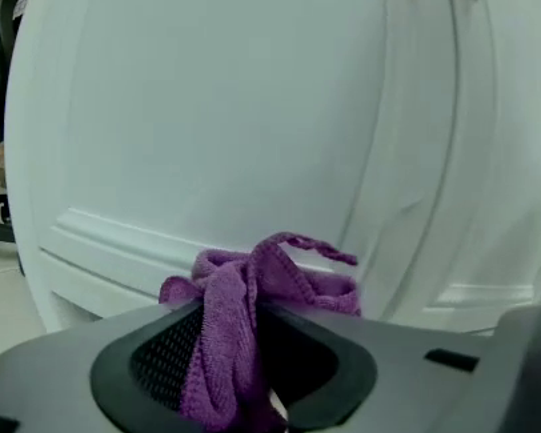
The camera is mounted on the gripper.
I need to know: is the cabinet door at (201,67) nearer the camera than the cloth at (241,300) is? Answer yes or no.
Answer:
no
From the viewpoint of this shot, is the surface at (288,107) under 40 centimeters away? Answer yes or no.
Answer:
yes
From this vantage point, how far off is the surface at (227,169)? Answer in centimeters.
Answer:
The surface at (227,169) sits about 25.5 centimeters away.
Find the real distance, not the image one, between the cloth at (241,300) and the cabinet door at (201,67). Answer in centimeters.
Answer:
~27.1 centimeters
